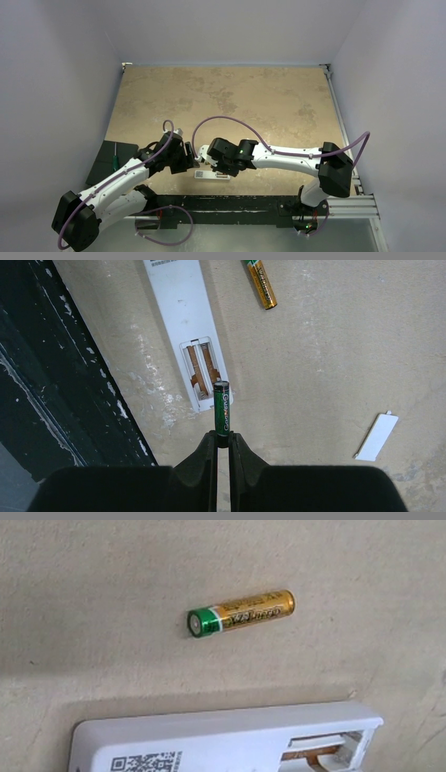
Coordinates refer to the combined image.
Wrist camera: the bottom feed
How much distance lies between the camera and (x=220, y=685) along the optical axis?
0.215 m

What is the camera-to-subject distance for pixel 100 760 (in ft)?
0.550

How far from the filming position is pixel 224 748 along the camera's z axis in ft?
0.654

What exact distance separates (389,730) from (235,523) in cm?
16.9

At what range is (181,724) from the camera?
19.6 centimetres

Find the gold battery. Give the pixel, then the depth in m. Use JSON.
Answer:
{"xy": [242, 612], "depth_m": 0.196}

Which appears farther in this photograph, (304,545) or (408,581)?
(408,581)

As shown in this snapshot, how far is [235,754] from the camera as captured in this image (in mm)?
204

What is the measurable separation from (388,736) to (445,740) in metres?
0.062

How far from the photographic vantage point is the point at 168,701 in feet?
0.663

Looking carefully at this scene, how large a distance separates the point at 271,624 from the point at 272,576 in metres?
0.020

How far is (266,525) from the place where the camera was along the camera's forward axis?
199mm

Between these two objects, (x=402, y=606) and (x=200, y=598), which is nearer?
(x=200, y=598)

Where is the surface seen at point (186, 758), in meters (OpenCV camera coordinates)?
(-0.014, 0.041, 0.189)

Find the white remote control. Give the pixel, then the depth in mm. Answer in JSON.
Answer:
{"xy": [218, 767], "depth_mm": 201}

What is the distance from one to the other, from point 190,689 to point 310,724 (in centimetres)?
5.6

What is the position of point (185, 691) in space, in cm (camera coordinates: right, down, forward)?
(-1.5, 1.8, 20.5)

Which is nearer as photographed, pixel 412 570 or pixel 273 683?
pixel 273 683

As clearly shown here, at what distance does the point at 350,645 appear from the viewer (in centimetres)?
25.3
